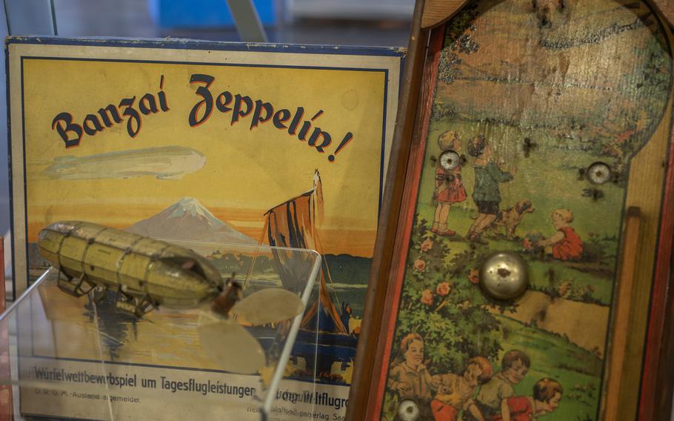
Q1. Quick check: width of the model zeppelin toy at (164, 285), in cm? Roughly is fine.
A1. 5

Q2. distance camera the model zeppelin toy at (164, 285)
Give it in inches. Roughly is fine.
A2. 22

